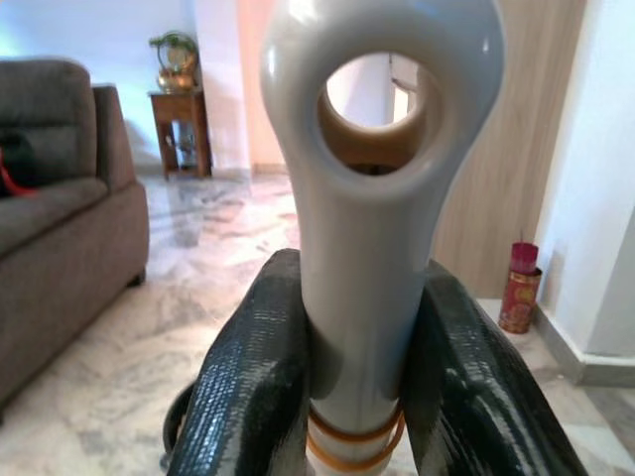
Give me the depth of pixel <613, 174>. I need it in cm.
Roughly 94.1 centimetres.
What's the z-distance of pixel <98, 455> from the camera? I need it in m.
0.909 metres, roughly.
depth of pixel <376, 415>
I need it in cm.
Roughly 8.0 centimetres.
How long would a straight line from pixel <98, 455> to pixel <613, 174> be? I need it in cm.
About 135.4 centimetres apart.
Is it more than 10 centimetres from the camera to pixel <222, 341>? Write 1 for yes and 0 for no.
0
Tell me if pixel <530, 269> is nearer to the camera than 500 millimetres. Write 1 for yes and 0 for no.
0
